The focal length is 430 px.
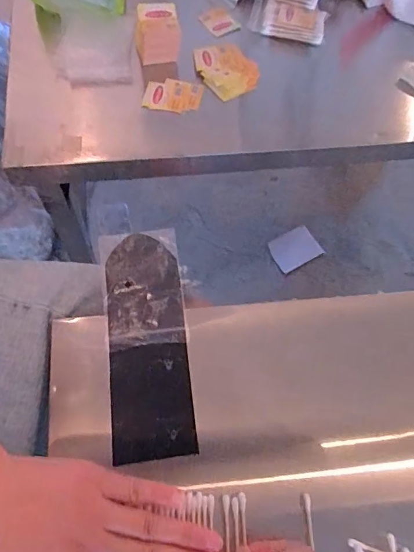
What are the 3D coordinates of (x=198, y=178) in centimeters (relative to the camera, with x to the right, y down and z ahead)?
(-2.2, -23.6, 105.1)

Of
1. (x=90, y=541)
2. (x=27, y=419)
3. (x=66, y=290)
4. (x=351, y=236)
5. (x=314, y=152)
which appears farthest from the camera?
(x=351, y=236)

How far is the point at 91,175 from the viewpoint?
1.482 feet

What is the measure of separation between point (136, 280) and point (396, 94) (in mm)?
439

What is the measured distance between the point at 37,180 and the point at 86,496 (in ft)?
1.023

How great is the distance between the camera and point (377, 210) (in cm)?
103.5

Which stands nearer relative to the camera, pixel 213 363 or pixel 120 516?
pixel 120 516

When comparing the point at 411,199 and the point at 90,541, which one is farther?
the point at 411,199

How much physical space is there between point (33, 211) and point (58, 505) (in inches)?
26.19

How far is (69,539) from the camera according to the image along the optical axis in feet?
0.852

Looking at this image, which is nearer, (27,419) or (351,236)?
(27,419)

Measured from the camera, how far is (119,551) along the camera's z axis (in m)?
0.268

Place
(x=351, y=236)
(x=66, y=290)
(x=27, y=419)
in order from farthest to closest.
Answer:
(x=351, y=236), (x=66, y=290), (x=27, y=419)

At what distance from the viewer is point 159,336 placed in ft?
1.114

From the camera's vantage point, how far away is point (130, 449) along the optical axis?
1.011ft

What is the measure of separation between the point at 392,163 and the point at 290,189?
25.7 cm

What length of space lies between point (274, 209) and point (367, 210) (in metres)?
0.223

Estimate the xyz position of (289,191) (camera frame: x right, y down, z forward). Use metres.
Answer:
(0.196, -0.201, 1.024)

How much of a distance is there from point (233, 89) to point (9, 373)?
1.214 ft

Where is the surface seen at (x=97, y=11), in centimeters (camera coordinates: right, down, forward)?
(-13.0, -31.2, 50.9)

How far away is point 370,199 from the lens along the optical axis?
103.5 centimetres

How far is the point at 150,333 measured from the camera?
0.340 m

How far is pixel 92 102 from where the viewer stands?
18.34 inches
